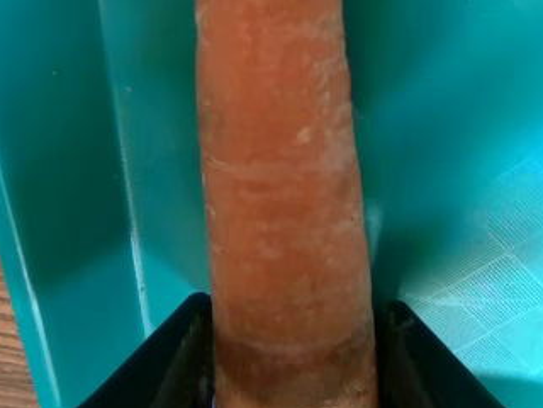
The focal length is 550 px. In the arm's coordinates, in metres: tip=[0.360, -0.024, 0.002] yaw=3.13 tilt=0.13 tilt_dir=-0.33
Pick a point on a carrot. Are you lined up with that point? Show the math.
Carrot: pixel (294, 344)
Going straight down, the gripper lands at: (293, 322)
Gap right in the image ≈ 0.002 m
Gap up in the image ≈ 0.011 m (measured parallel to the ground, though from here the point appears below the landing spot)
Image right, in the arm's axes = (cos(yaw), sin(yaw)) = (cos(3.13), sin(3.13)) = (-1.000, 0.012)
Image up, in the arm's axes = (-sin(yaw), cos(yaw)) = (-0.012, -1.000)
Move = gap right × image right + gap up × image up = 0.002 × (-1.000, 0.012) + 0.011 × (-0.012, -1.000) = (-0.002, -0.011) m
New position = tip + move = (0.360, -0.024) + (-0.002, -0.011) = (0.358, -0.035) m
Distance to move = √((-0.002)² + (-0.011)²) = 0.011 m
Lined up (within 0.02 m)? 0.011 < 0.02, so yes
